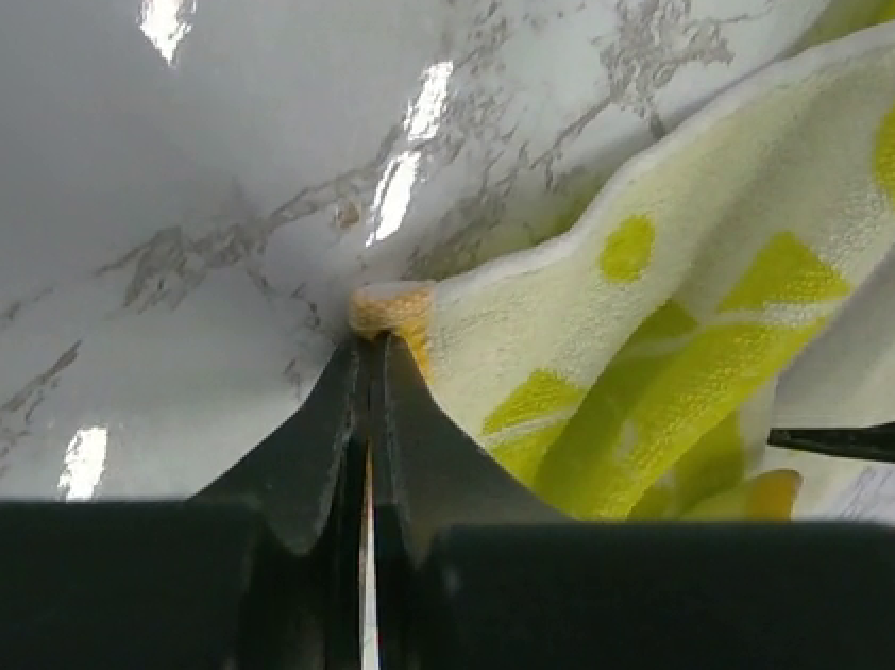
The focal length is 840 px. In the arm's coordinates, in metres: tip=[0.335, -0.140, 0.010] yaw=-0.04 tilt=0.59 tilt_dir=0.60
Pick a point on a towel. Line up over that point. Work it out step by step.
Towel: at (613, 356)
Going straight down, the gripper lands at: (362, 349)
Gap right in the picture ≈ 0.067 m
Gap up in the picture ≈ -0.028 m
Picture right, in the arm's axes = (cos(yaw), sin(yaw)) = (cos(-0.04), sin(-0.04)) = (0.999, -0.040)
Picture up, in the arm's axes = (-sin(yaw), cos(yaw)) = (0.040, 0.999)
Move = gap right × picture right + gap up × picture up = 0.067 × (0.999, -0.040) + (-0.028) × (0.040, 0.999) = (0.066, -0.031) m
Target = tip + move = (0.335, -0.140) + (0.066, -0.031) = (0.401, -0.171) m
Length of the move = √(0.066² + (-0.031)²) = 0.073 m
Lined up to begin with (within 0.02 m)? 0.073 ≥ 0.02, so no
